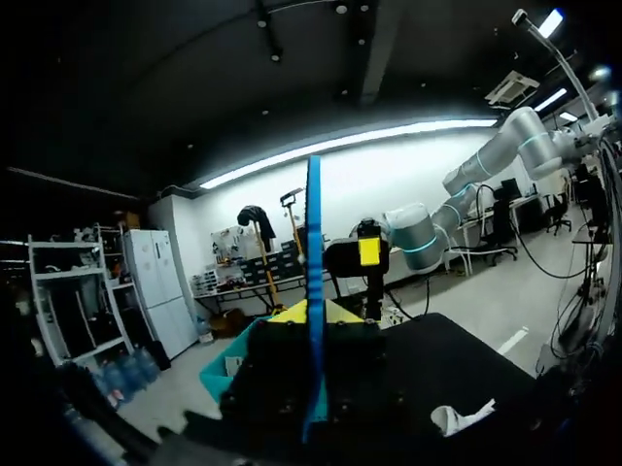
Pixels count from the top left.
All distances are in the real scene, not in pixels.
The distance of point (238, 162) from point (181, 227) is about 1.53 m.
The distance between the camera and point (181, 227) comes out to 3.03 m.
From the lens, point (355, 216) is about 3.19 m away.
